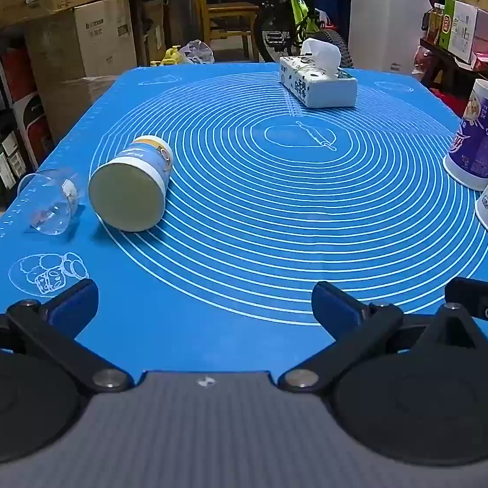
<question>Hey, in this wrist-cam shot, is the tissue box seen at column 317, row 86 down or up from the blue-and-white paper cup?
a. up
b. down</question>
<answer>a</answer>
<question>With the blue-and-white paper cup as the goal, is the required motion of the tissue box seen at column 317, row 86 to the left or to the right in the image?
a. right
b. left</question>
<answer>b</answer>
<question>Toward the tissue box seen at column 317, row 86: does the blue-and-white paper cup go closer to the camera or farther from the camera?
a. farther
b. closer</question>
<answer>a</answer>
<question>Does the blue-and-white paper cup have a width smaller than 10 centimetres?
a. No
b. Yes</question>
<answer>b</answer>
